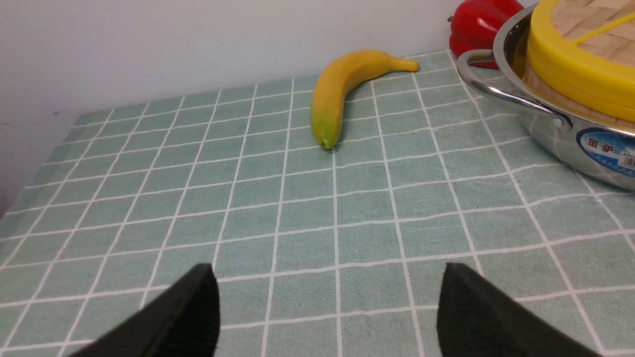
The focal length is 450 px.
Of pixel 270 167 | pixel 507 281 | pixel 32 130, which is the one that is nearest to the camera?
pixel 507 281

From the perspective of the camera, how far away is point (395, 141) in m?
0.387

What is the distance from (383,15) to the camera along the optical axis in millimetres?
482

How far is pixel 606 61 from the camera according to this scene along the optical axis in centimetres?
26.8

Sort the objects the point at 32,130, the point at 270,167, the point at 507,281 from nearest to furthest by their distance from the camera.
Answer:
the point at 507,281, the point at 270,167, the point at 32,130

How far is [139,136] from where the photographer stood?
0.462 metres

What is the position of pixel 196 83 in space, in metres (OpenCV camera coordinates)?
(-0.142, -0.116, 0.516)

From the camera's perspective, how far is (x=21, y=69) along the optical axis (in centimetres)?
49.0

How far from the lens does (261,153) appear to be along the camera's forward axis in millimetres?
405

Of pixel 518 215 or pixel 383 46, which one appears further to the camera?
pixel 383 46

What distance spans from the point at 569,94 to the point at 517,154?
0.222 feet

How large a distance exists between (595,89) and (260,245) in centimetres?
23.5

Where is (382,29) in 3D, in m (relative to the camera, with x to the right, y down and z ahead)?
(0.069, -0.170, 0.492)

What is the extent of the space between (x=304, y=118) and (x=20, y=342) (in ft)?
0.942

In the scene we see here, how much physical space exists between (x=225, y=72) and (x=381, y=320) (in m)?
0.356

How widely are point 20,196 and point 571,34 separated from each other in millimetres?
466

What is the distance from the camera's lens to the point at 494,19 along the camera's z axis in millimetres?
436

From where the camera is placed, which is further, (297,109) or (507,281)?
(297,109)

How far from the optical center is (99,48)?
18.98 inches

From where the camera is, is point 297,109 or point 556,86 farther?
point 297,109

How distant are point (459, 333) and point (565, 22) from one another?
0.294 metres

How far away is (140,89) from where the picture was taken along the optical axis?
516 millimetres

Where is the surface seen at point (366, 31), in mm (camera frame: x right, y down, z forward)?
(52, -167, 493)
